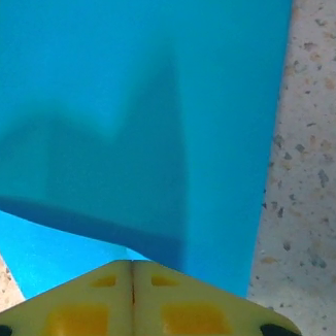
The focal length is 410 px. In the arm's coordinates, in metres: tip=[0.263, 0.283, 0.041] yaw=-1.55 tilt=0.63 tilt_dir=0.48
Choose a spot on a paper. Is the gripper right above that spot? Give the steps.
Paper: at (137, 65)
Spot straight below the gripper: (165, 256)
Gap right in the picture: about -0.007 m
Gap up in the picture: about 0.059 m
Picture right, in the arm's axes = (cos(yaw), sin(yaw)) = (cos(-1.55), sin(-1.55)) = (0.021, -1.000)
Picture up, in the arm's axes = (-sin(yaw), cos(yaw)) = (1.000, 0.021)
Move = gap right * picture right + gap up * picture up = -0.007 * (0.021, -1.000) + 0.059 * (1.000, 0.021) = (0.059, 0.008) m
New position = tip + move = (0.263, 0.283) + (0.059, 0.008) = (0.322, 0.291) m
Distance to move = sqrt(0.059^2 + 0.008^2) = 0.060 m
Lined up (within 0.02 m)? 0.060 >= 0.02, so no
